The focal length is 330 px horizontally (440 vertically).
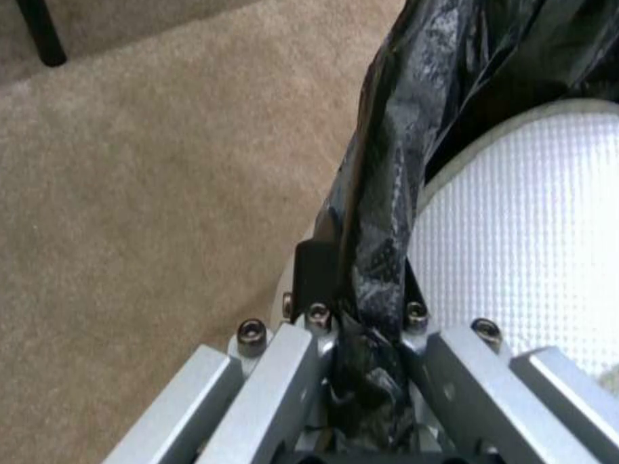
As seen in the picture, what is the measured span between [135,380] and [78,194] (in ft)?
0.562

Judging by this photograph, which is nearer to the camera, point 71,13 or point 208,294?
point 208,294

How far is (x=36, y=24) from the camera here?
0.371 m

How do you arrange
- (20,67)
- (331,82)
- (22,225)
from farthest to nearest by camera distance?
1. (331,82)
2. (20,67)
3. (22,225)

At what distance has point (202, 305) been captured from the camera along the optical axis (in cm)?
38.9

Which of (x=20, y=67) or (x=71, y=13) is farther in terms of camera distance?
(x=71, y=13)

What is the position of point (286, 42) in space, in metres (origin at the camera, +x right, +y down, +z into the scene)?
(-0.037, -0.234, 0.547)

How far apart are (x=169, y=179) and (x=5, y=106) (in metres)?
0.182

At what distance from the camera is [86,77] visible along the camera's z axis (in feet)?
1.375

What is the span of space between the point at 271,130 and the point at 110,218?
226 mm

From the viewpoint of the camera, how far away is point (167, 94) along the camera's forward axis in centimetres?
44.9

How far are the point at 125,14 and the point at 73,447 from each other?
1.338 feet

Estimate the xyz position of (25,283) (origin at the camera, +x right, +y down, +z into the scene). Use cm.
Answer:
(-28.8, 3.9, 34.0)

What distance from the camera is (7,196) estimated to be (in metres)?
0.356

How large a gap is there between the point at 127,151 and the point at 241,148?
13.9 centimetres

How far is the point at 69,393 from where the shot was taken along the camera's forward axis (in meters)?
0.326

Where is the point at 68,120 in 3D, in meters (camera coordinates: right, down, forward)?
(-0.286, -0.099, 0.398)

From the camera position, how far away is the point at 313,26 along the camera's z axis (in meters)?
0.580

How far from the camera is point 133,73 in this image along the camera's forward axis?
1.450 ft

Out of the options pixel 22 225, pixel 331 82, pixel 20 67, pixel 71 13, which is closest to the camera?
pixel 22 225

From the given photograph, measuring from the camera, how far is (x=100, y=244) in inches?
14.62

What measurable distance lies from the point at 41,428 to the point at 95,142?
23.6 cm

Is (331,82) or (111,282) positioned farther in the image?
(331,82)
